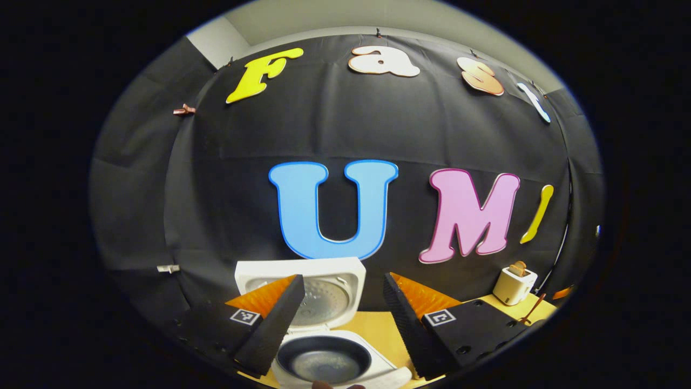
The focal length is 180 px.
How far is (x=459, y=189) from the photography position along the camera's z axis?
1.257ft

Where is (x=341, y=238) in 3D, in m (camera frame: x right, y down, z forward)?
(-0.007, 0.120, 0.433)

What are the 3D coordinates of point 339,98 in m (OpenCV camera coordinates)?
(-0.015, -0.316, 0.413)

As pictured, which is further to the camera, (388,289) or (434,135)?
(434,135)

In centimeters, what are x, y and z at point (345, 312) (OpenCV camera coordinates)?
(0.3, 30.5, 32.3)

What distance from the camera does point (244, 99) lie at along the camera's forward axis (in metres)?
0.437

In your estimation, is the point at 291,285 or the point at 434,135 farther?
the point at 434,135

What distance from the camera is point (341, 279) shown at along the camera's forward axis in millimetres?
286

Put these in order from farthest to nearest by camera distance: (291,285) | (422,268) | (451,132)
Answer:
(422,268)
(451,132)
(291,285)

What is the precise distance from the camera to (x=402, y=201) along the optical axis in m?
0.412

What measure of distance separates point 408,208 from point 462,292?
45.3 centimetres

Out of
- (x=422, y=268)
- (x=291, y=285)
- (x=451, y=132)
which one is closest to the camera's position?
(x=291, y=285)

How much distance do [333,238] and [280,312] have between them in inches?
14.09

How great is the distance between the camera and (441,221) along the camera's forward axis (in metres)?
0.401

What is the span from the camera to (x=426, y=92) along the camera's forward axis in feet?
1.272

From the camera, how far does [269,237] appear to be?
466 mm

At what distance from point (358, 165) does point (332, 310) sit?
39.8cm

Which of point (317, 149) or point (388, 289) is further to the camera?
point (317, 149)

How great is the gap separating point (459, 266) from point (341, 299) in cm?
37.1

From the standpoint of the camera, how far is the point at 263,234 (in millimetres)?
467

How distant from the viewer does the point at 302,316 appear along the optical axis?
0.287 metres

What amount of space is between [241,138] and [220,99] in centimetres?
29.4

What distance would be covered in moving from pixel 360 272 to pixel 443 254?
28.3 cm
